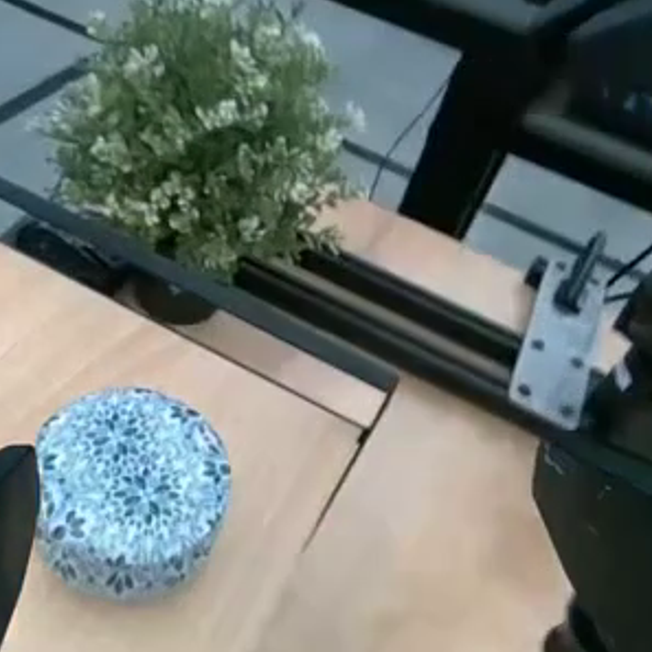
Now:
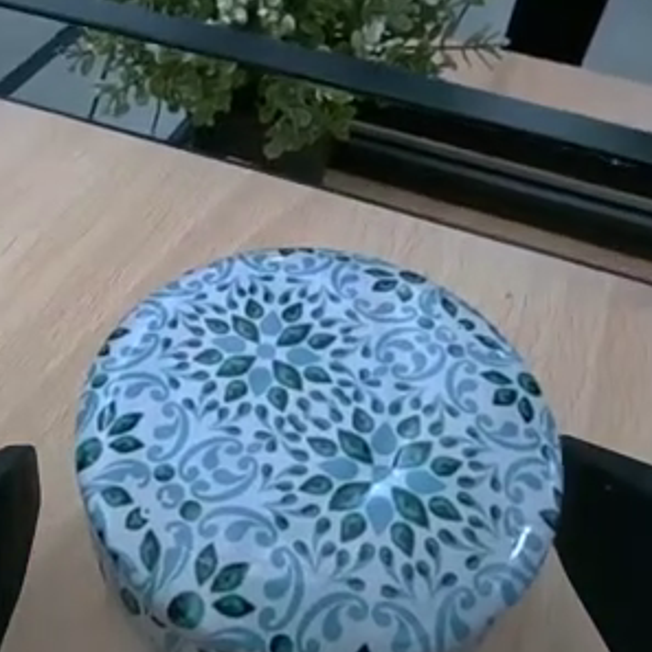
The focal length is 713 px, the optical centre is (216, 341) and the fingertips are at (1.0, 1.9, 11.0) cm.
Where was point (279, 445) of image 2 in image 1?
[110, 476]
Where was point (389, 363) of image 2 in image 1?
[165, 450]
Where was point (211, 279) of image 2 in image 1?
[100, 399]
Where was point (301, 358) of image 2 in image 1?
[130, 442]
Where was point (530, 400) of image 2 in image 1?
[221, 475]
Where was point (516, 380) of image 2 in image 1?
[219, 466]
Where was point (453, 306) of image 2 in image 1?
[204, 429]
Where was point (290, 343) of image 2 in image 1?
[127, 435]
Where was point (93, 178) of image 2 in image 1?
[51, 313]
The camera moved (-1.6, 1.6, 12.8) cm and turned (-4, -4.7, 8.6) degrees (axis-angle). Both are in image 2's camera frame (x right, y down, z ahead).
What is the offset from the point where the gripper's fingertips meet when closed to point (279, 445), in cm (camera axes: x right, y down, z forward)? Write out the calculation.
Same point in image 1: (110, 476)
Lens distortion: small
Corrected for the turn = (110, 476) rotated by (4, 4.7, -8.6) degrees = (187, 434)
Shift in x = 187 - 279 = -92 px
Pixels from centre = 187 - 216 = -29 px
Depth = (focal length * move right - pixels from centre * move ahead) / shift = (713 * (-1.6) - (-29) * 12.8) / (-92) = (-1140.8 - (-371.2)) / (-92) = -769.6 / (-92) = 8.4 cm
Right of the camera = (x - centre x) * depth / focal length = (279 - 216) * 8.4 / 713 = 0.7 cm
Down from the camera = (y - centre y) * depth / focal length = (445 - 341) * 8.4 / 713 = 1.2 cm
Offset = (right, down, depth) - fingertips = (0.7, 1.2, 8.4) - (1.0, 1.9, 11.0) = (-0.3, -0.7, -2.6) cm
If I closed now, would that point be between the fingertips? maybe
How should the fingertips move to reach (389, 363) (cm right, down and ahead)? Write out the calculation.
Same point in image 1: (165, 450)
Lens distortion: small
Corrected for the turn = (165, 450) rotated by (4, 4.7, -8.6) degrees = (237, 401)
Shift in x = 237 - 389 = -152 px
Pixels from centre = 237 - 216 = 21 px
Depth = (focal length * move right - pixels from centre * move ahead) / shift = (713 * (-1.6) - 21 * 12.8) / (-152) = (-1140.8 - 268.8) / (-152) = -1409.6 / (-152) = 9.3 cm
Right of the camera = (x - centre x) * depth / focal length = (389 - 216) * 9.3 / 713 = 2.3 cm
Down from the camera = (y - centre y) * depth / focal length = (363 - 341) * 9.3 / 713 = 0.3 cm
Offset = (right, down, depth) - fingertips = (2.3, 0.3, 9.3) - (1.0, 1.9, 11.0) = (1.3, -1.6, -1.7) cm
If I closed now, would that point be between the fingertips? no
